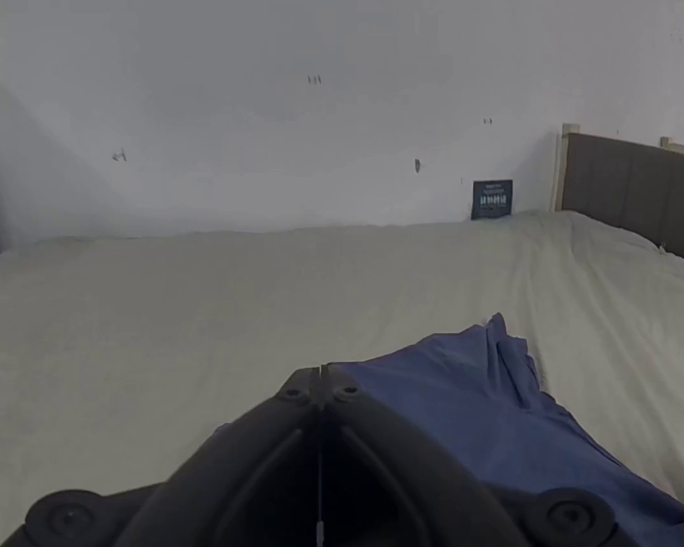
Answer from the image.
Q1. From the camera, how far is the point at (85, 399)?
A: 41 cm
B: 82 cm
A1. A

Q2. Can you tell how far the point at (627, 210) is from the camera?
A: 48 cm
B: 88 cm
A2. B

Q3. The point at (481, 128) or the point at (102, 308), farther from camera?
A: the point at (102, 308)
B: the point at (481, 128)
A3. B

Q4. which of the point at (441, 387) and the point at (419, 200) does the camera see from farther away
A: the point at (419, 200)
B: the point at (441, 387)
A4. A

Q5. Give the depth of the point at (111, 77) relative to the camera.
A: 87 cm
B: 176 cm
A5. A

Q6. Distance, the point at (441, 387) to the point at (481, 128)?
A: 383 cm
B: 157 cm
C: 246 cm
D: 101 cm
A6. D

